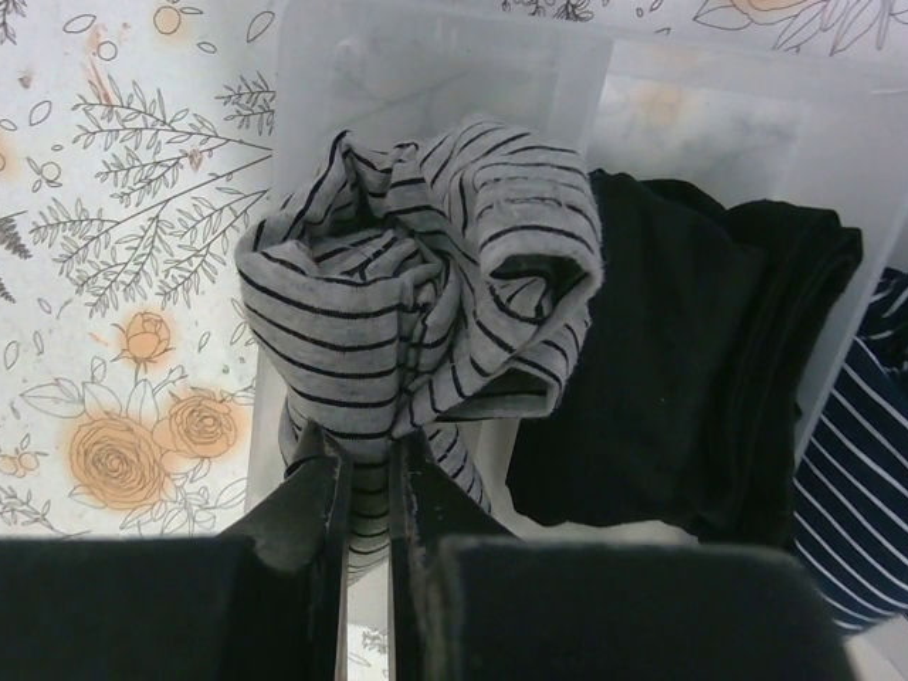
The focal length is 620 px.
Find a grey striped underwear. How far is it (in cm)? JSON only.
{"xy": [420, 266], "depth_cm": 11.4}
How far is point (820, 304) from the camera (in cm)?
14.2
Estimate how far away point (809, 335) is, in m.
0.143
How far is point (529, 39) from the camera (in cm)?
18.1
